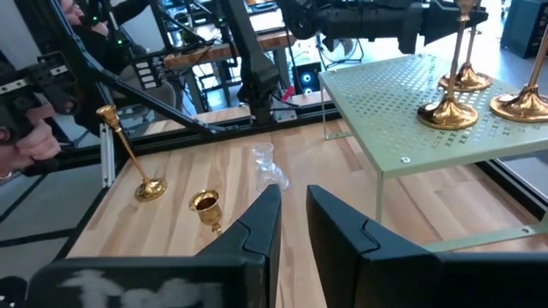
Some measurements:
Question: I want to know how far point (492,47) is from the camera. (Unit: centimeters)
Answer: around 315.8 centimeters

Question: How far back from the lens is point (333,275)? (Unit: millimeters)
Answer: around 78 millimeters

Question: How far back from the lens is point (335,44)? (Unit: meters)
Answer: around 0.461 meters

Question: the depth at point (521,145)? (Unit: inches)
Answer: around 11.2 inches

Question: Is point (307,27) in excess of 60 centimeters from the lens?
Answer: no

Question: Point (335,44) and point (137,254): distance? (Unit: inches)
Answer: around 18.6 inches

